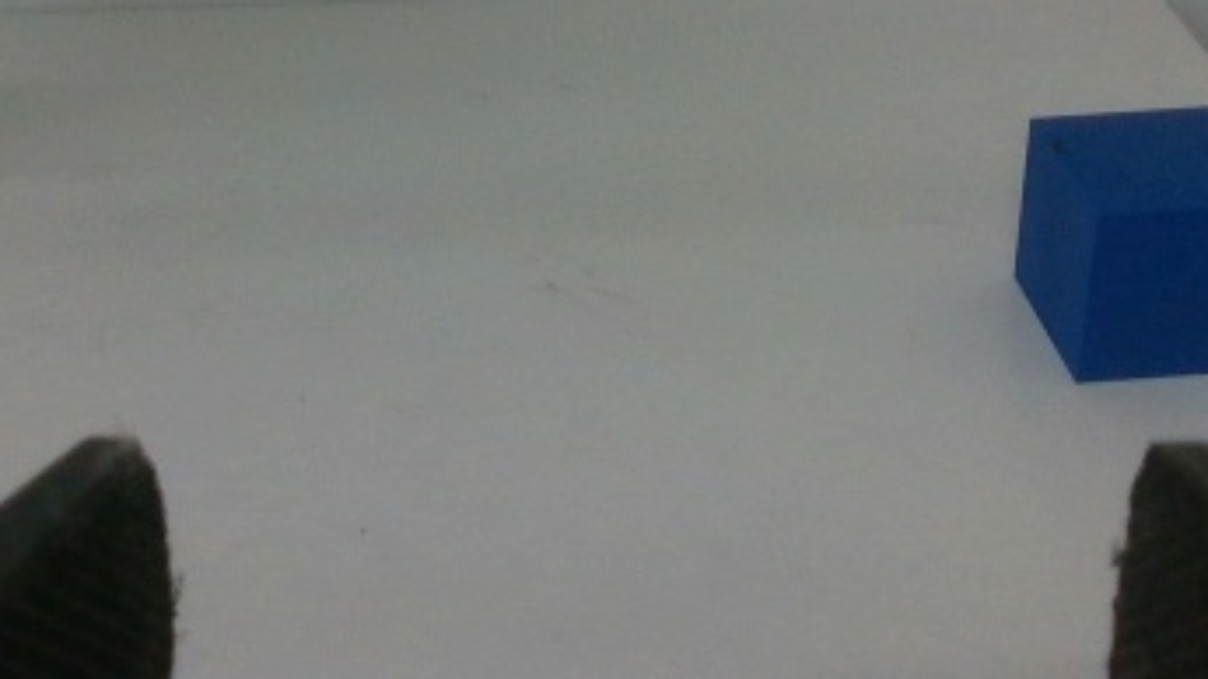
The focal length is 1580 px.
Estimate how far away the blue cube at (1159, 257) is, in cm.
40.9
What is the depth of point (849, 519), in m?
0.355
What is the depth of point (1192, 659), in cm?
10.4
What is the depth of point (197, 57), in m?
0.612
